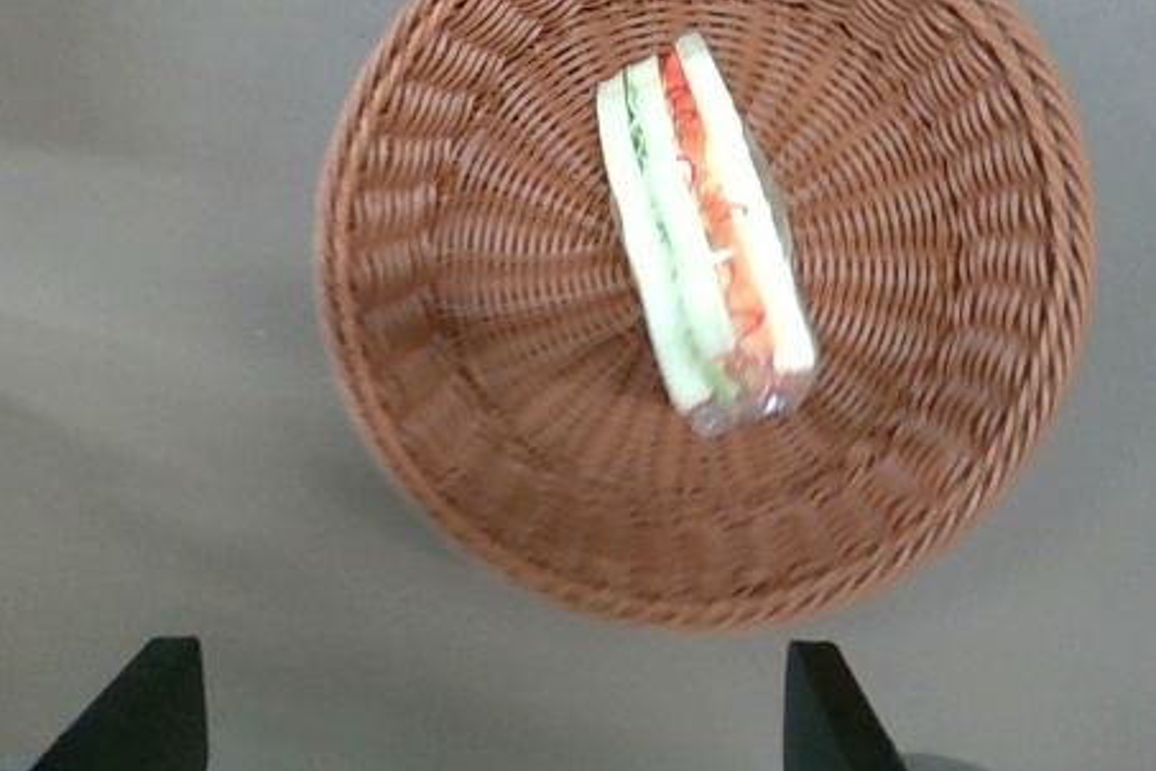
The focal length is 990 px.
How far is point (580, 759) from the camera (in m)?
0.48
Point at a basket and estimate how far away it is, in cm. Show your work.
Position in the image: (902, 95)
Edges: (320, 245), (1093, 245)
Size in pixels = 1093 - 320 = 773 px
True size ≈ 28.8 cm
Distance = focal length * true size / size in pixels = 990 * 28.8 / 773 = 36.9 cm
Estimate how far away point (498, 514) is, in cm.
41.1
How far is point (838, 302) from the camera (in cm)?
41.1
